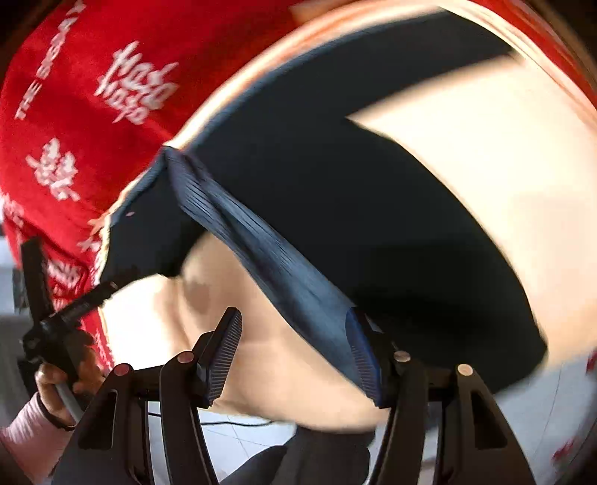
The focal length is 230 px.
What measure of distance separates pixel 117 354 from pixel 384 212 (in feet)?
2.143

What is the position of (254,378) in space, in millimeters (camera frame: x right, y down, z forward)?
(-38, 118, 195)

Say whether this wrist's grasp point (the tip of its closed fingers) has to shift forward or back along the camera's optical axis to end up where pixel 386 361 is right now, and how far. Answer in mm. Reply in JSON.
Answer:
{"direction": "back", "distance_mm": 57}

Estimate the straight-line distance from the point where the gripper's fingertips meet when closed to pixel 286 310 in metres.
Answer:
0.042

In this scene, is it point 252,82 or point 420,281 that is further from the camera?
point 252,82

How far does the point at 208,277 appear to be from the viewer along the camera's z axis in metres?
0.234

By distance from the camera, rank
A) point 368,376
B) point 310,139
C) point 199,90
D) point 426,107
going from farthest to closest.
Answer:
point 199,90, point 310,139, point 426,107, point 368,376

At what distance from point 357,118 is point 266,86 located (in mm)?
132

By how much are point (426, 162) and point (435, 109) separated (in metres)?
0.052

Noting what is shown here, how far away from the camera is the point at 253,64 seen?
0.760 feet

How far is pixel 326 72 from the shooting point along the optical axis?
177mm

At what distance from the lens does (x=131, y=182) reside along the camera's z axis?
0.404 m

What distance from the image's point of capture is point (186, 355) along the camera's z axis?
0.073m

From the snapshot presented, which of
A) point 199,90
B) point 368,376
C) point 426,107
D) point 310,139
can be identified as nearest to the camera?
point 368,376

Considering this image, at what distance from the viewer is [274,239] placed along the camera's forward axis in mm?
178

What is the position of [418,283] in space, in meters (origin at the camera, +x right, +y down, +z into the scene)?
(0.084, 0.019, 0.137)

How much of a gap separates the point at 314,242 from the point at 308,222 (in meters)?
0.017

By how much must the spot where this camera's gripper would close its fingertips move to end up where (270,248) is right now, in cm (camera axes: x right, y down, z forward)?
(-1.9, -4.1, 4.7)

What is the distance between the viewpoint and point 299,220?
0.596 feet

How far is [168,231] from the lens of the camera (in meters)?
0.295

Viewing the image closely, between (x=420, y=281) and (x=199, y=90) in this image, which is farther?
(x=199, y=90)

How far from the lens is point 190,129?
30.7 centimetres

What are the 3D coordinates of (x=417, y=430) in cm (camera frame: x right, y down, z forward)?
(3.3, 4.7, 4.1)

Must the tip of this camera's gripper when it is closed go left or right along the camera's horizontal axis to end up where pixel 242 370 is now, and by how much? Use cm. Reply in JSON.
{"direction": "left", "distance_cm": 5.2}

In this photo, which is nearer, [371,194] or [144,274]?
[371,194]

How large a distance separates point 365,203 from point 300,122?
0.100m

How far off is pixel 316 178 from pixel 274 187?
0.132ft
